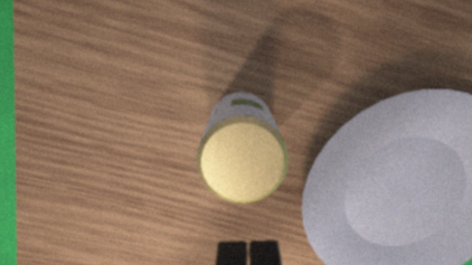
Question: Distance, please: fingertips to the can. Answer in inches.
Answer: about 3.5 inches

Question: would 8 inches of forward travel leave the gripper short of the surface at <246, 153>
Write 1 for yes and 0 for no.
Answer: 0

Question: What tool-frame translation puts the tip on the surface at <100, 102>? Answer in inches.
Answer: 5.9 inches left, then 1.1 inches up, then 8.1 inches forward

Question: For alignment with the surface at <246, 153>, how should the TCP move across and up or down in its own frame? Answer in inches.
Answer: 0.0 inches left, then 0.6 inches up

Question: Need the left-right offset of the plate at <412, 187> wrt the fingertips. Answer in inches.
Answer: 7.6 inches right

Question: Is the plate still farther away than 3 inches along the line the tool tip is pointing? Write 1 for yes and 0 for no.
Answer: 1

